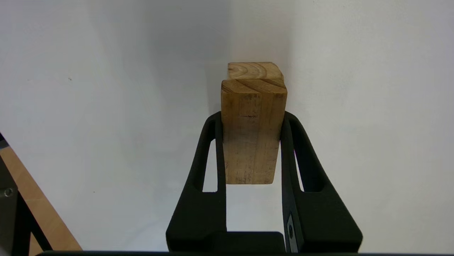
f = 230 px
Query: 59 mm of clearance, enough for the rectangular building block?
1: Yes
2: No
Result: 1
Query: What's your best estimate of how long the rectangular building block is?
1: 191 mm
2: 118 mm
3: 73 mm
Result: 3
